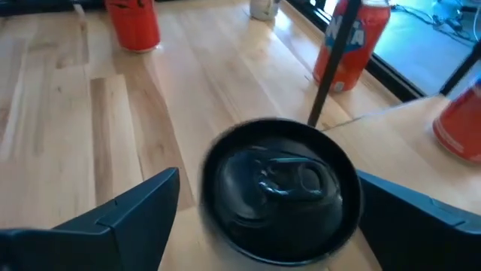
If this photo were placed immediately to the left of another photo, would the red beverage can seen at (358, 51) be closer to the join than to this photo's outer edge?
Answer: Yes.
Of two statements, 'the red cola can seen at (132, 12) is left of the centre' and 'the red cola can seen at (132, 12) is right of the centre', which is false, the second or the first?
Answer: The second.
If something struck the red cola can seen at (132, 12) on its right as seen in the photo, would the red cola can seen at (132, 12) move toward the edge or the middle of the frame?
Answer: The edge.
